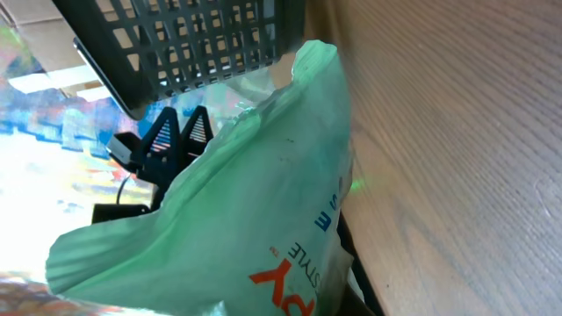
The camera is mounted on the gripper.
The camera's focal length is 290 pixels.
<question>Pixel x=368, y=57 or pixel x=533, y=275, farther from camera?</question>
<answer>pixel x=368, y=57</answer>
<question>From where this photo was taken, how far away is pixel x=422, y=216? Measure in inches.</question>
<answer>roughly 8.5 inches</answer>
<question>whats closer to the camera pixel x=509, y=197 or pixel x=254, y=50</question>
<answer>pixel x=509, y=197</answer>
<question>For this image, determine the depth of pixel x=443, y=56. Measure in inches.</question>
<answer>roughly 6.3 inches</answer>
<question>Between pixel x=368, y=57 and pixel x=307, y=23, what's the distance? Measure in inches.</question>
<answer>roughly 7.0 inches</answer>
<question>Camera-to-pixel x=307, y=23 range? Measure in inches.</question>
<answer>roughly 15.3 inches</answer>
